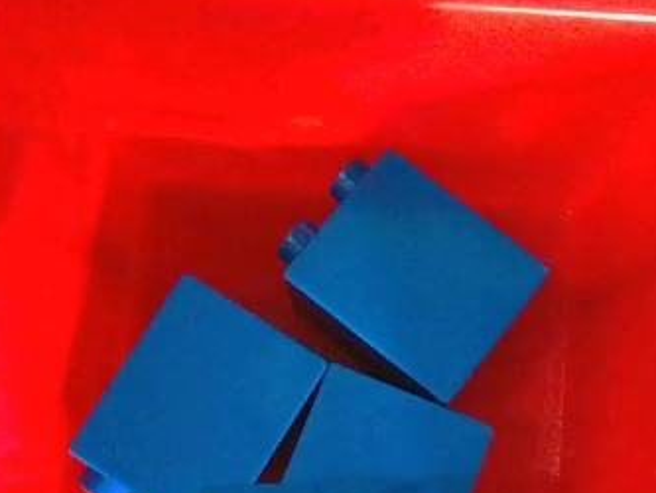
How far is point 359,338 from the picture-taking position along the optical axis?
139mm

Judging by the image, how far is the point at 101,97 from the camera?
0.13 m

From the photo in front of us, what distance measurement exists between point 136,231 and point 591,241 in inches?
3.79

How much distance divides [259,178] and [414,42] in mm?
62

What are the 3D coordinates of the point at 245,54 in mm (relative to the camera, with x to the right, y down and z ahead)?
(-13, -29, 121)

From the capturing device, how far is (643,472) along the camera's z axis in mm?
124

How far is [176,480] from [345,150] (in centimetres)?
6.8

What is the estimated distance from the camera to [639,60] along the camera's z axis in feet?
0.37

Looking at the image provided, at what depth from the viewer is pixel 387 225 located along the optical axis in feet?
0.47

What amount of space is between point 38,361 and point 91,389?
26 mm

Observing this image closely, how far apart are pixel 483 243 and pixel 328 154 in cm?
3.5

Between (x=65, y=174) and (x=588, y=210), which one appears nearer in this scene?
(x=65, y=174)

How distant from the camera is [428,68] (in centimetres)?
12.0

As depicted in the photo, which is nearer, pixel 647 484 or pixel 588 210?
pixel 647 484

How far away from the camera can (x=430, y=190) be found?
0.15m

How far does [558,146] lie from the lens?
13.8 centimetres

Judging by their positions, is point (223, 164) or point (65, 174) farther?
point (223, 164)

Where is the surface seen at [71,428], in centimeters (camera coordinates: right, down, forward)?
(-4.7, 3.4, 13.9)

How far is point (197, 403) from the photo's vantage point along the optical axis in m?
0.14

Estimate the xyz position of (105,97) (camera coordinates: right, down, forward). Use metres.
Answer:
(-0.037, -0.025, 0.132)

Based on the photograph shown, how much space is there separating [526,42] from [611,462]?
7.7 cm
